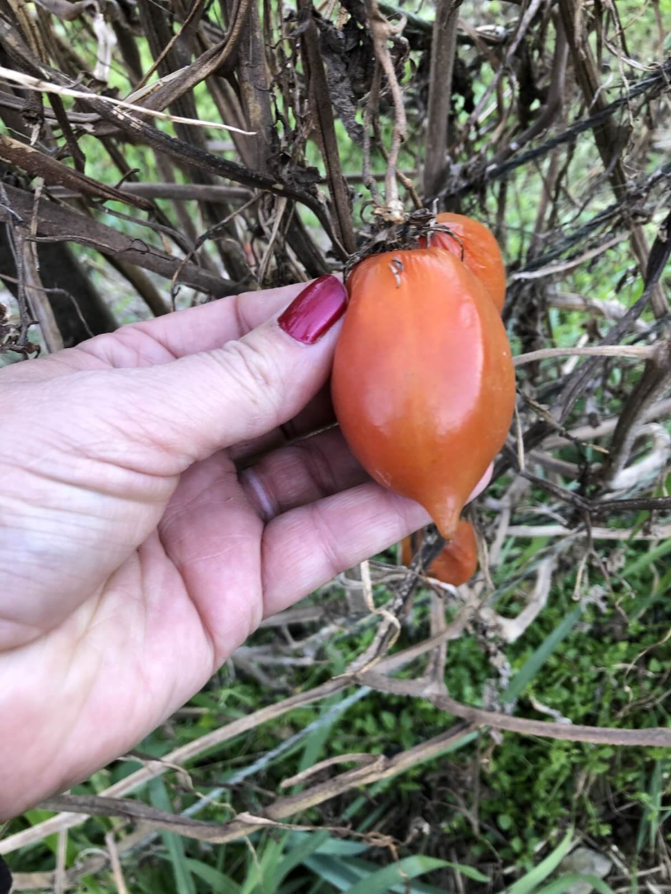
### With the gripper opened to 10 cm, will the orange tomato at x=423, y=377 fit between the fingers? Yes or no?
Yes.

### Quick question, how long is the orange tomato at x=423, y=377?
Looks like 7.4 cm.

### What's the distance to the orange tomato at x=423, y=377 from the camera position?
It's 23.0 cm away.

